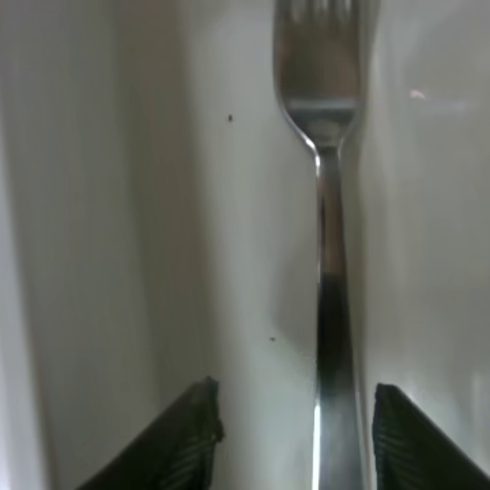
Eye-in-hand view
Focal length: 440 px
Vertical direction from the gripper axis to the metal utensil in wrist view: up
